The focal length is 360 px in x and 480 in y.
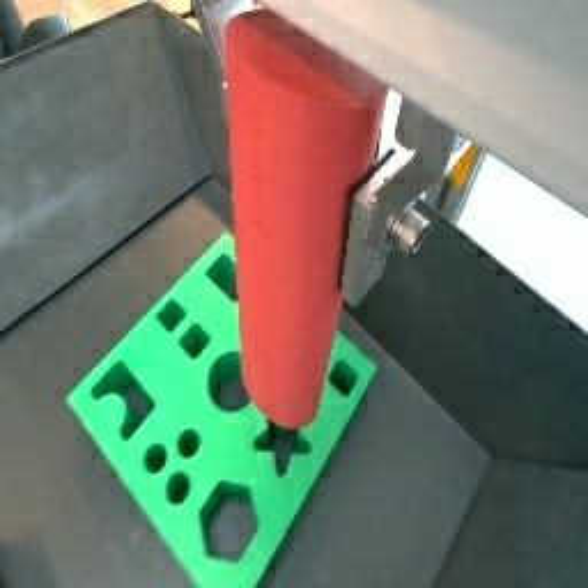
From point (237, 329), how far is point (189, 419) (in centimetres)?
8.9

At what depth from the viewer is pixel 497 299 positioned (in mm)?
347

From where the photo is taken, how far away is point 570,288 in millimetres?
414

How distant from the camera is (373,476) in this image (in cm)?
38.5

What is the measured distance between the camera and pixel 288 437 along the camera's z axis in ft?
1.18

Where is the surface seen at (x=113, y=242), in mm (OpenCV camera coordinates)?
(-245, -55, 503)

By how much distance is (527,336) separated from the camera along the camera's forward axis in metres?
0.34

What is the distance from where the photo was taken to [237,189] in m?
0.14

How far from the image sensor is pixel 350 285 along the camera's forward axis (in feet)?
0.45

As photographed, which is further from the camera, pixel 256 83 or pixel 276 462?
pixel 276 462

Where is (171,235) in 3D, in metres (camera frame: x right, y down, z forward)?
(-0.170, -0.064, 0.523)

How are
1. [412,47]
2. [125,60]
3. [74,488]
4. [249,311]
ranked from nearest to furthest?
[412,47] → [249,311] → [74,488] → [125,60]

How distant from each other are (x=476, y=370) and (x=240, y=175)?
347 millimetres

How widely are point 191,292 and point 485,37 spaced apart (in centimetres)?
39.1

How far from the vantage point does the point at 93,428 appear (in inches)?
13.60

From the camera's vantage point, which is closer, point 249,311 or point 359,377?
point 249,311

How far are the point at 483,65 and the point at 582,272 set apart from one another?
1.510 ft

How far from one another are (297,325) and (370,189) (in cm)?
5.8

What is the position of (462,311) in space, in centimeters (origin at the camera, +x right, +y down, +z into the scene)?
(18.4, 1.4, 37.4)

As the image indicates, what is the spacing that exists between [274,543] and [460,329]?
0.25 m

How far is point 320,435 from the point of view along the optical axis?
1.156 feet

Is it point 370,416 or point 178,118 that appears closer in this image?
point 370,416

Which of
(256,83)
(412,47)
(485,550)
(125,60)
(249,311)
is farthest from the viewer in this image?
(125,60)
